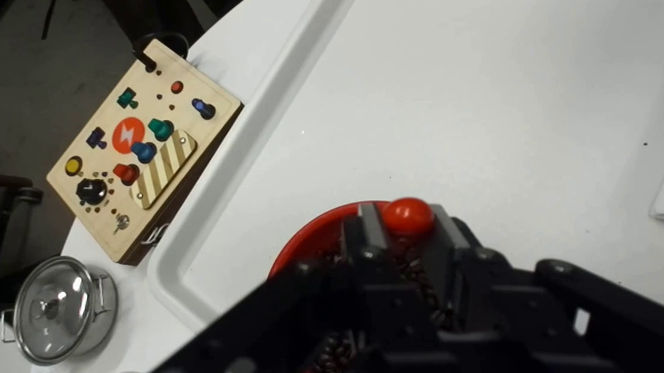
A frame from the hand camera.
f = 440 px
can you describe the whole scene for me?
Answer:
a robot gripper is over a large white tray, with a red round thing between its fingers and a red bowl of dark bean-like bits below. to the left of the tray there's a wooden box covered in colourful knobs and switches, plus a small metal pot with a glass lid. everything sits on a white table, and the floor beyond it looks dark.
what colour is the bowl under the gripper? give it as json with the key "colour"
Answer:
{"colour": "red"}
If I'm looking through this camera, how far away is the white tray seen at <474, 88>? Use a full sentence.
Answer:
Along the camera's viewing axis, the white tray seen at <474, 88> is 36.5 cm out.
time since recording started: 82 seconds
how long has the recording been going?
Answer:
it's been going for 82 seconds.
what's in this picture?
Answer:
a black gripper is holding a small red round object over a red bowl of dark beans, with a wooden switch board and a small lidded pot off to the left.
i need the depth for the surface at <59, 288>
Use a full sentence.
Answer:
From where the picture was taken, the surface at <59, 288> is about 40.2 cm away.
